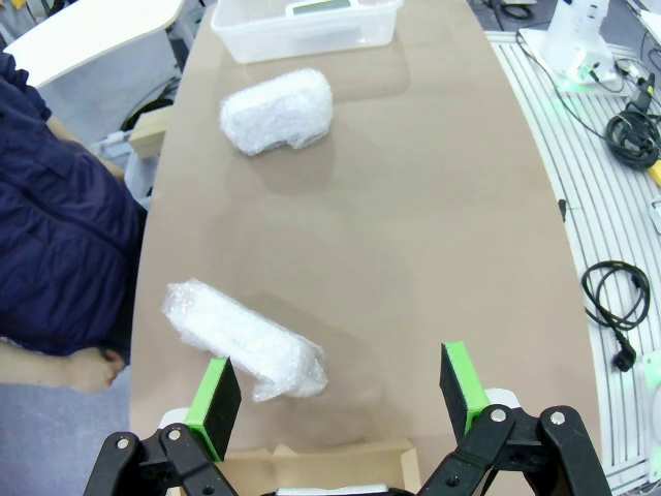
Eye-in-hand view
Q1. distance from camera to the open cardboard box at pixel (311,463), in centimeters? A rough figure will do.
A1. 37 centimeters

Q2. Where along the depth axis is the point at (183,86), counting from the camera, in centimeters? A rough figure will do.
A2. 63 centimeters

Q3. What distance separates the point at (606,290) from the camera, in centimeters? A rough figure will do.
A3. 53 centimeters

Q4. When you look at this photo, can you tell me which of the two, the point at (395,340) or the point at (275,176), is positioned farther away from the camera that took it?
A4. the point at (275,176)

Q5. Depth to the point at (463,40), please. In centimeters, please. A rough figure will do.
A5. 60 centimeters

Q6. In this picture, how far from the camera is the point at (293,47), in centimeters? A rough figure will do.
A6. 59 centimeters

Q7. depth from camera for the point at (472,284)
In centimeters, please. A rough figure will do.
A7. 43 centimeters

